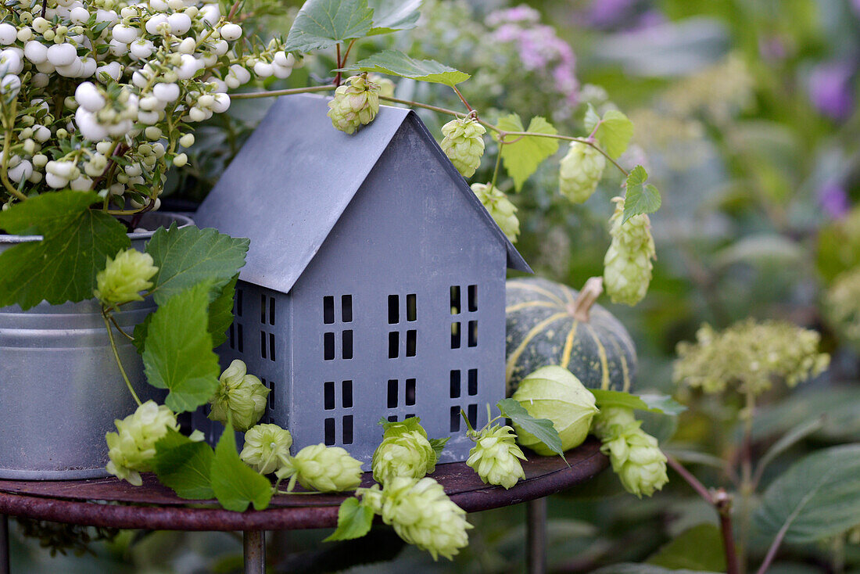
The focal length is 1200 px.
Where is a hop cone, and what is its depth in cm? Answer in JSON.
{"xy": [628, 257], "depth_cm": 53.6}
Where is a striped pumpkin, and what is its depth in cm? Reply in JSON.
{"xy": [565, 334], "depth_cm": 59.4}
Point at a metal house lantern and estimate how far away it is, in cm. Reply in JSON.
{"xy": [363, 279], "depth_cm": 50.8}
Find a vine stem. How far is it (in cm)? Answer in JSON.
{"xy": [119, 359], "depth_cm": 49.5}
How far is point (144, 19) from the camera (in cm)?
49.1
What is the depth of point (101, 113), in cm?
44.9
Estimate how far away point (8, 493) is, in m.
0.49
